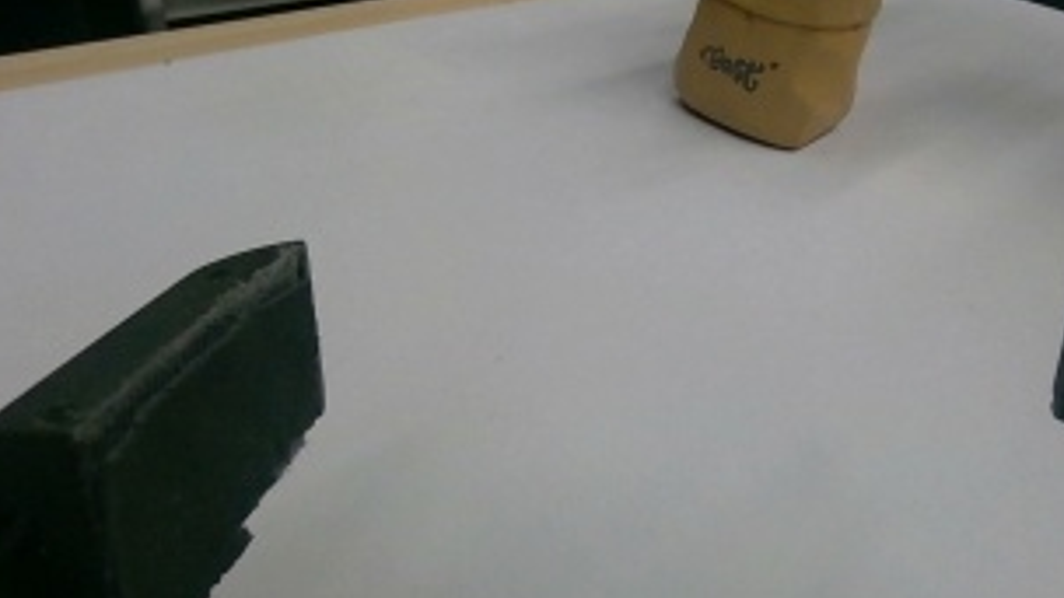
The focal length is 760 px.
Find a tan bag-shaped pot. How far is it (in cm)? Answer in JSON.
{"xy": [775, 36], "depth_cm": 31.7}
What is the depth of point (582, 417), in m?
0.197
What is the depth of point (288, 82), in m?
0.350
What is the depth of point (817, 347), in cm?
23.1
